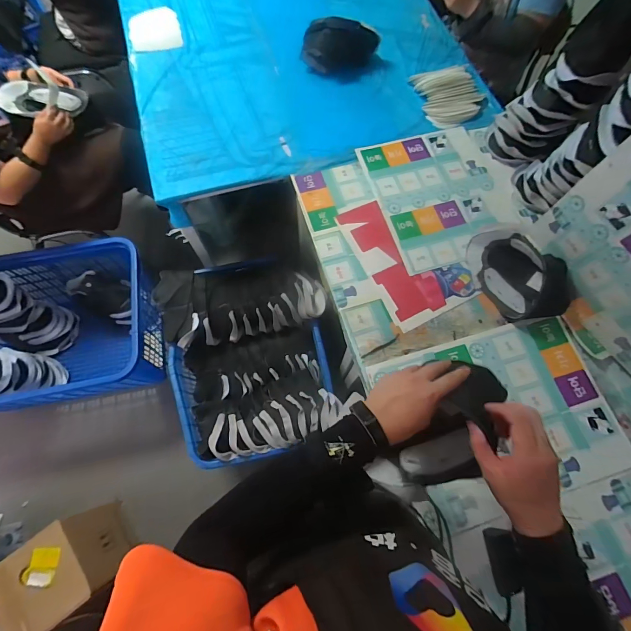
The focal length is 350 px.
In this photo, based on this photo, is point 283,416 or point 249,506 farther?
point 283,416

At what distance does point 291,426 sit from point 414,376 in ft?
2.432

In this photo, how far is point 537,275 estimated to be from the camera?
88.7cm

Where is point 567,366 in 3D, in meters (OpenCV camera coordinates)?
(0.663, 0.134, 0.922)

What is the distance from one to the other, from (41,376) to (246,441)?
3.317 ft

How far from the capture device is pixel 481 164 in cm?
110.8

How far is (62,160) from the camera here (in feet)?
4.344

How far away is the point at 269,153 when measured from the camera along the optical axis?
3.636ft

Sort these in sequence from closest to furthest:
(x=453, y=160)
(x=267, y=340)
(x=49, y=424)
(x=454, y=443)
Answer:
(x=454, y=443) < (x=453, y=160) < (x=267, y=340) < (x=49, y=424)

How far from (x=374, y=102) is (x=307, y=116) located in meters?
0.243

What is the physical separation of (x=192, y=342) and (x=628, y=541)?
1.356 meters

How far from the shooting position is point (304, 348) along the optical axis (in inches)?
54.32

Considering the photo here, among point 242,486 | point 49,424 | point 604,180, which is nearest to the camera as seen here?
point 242,486

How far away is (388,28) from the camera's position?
1316mm

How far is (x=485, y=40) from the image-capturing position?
4.427ft

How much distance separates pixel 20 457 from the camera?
1478 millimetres

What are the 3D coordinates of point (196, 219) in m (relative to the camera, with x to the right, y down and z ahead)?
(-0.576, -0.470, 1.687)

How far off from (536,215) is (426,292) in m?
0.412

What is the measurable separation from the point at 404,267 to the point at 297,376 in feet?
1.750

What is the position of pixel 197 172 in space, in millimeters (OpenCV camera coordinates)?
(-374, -453, 1094)

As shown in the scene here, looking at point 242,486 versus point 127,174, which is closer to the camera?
point 242,486

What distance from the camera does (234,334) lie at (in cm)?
133.7
